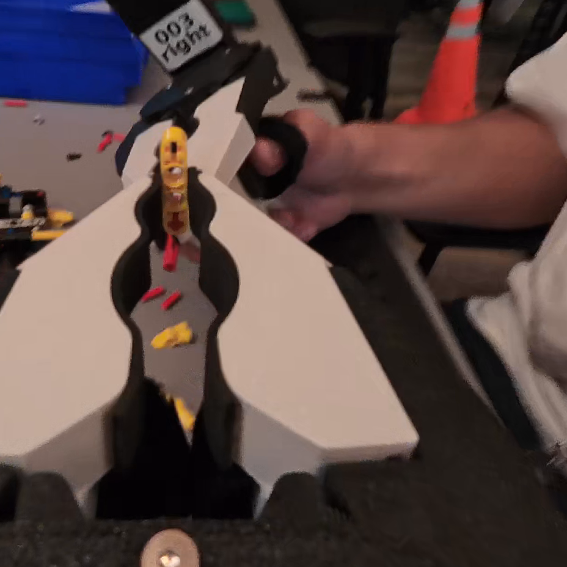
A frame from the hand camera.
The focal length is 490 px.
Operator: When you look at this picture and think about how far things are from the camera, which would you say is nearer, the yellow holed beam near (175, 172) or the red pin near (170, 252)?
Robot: the yellow holed beam
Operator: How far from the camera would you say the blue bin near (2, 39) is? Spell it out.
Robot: forty-two centimetres
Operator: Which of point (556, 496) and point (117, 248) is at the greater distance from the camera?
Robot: point (556, 496)
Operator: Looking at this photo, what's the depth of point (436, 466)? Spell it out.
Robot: seven centimetres
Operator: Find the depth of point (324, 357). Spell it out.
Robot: eight centimetres
